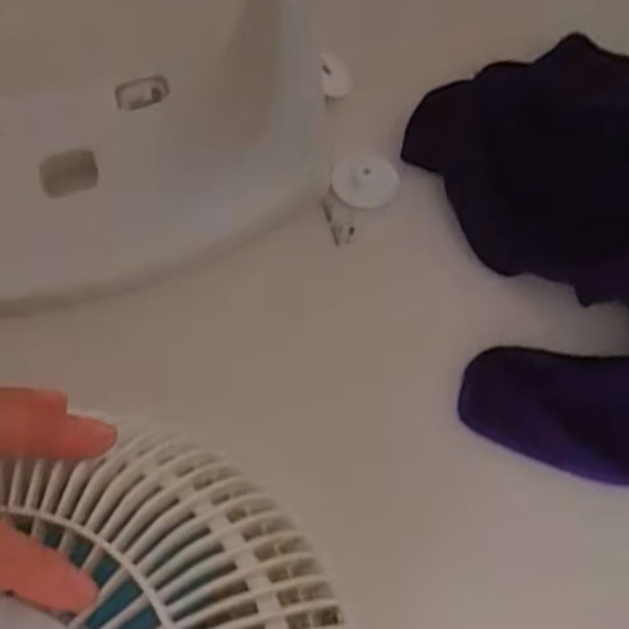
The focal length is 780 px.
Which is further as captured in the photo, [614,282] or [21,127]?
[21,127]

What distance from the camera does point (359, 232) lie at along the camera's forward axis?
42.1 cm

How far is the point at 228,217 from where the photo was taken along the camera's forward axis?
410 mm

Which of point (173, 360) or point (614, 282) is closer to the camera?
point (614, 282)

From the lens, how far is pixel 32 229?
0.404 m

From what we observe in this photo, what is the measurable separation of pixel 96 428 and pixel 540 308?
25.4cm

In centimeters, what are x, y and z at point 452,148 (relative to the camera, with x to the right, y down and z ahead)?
(7.7, -9.3, 45.0)

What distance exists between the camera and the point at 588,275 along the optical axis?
1.310 ft

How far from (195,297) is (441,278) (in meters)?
0.132

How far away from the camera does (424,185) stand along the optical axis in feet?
1.413

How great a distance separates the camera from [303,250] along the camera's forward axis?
421 millimetres

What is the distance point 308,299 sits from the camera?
0.426m

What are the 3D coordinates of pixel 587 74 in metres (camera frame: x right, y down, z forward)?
(0.150, -0.132, 0.448)

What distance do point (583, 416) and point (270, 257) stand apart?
0.176 m

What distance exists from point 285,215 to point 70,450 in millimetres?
215

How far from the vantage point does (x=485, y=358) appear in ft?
1.271

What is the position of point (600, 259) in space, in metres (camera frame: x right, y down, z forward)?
(0.141, -0.027, 0.398)

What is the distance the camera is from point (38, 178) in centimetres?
41.9

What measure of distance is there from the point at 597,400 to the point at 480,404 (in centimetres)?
5.4

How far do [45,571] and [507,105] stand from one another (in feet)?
1.205
